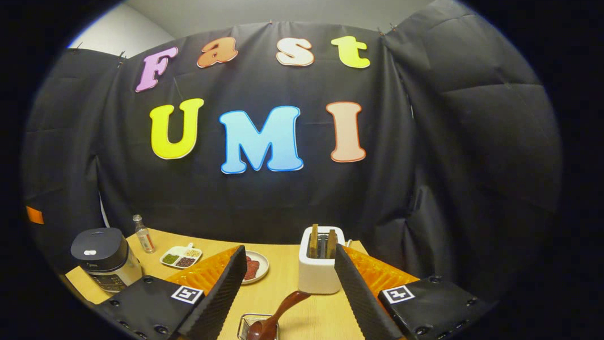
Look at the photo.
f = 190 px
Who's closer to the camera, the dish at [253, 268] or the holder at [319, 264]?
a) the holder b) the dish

a)

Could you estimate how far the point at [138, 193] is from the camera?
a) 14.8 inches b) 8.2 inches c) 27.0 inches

c)

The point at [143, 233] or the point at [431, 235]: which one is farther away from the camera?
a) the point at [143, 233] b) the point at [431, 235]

b)

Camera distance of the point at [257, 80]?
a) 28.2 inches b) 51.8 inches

a)

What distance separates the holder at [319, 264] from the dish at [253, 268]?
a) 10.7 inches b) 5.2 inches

a)

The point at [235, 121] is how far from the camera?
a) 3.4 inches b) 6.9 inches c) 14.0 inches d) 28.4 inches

d)

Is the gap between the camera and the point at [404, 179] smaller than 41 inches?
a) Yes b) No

a)

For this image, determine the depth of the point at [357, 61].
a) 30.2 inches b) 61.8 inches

a)

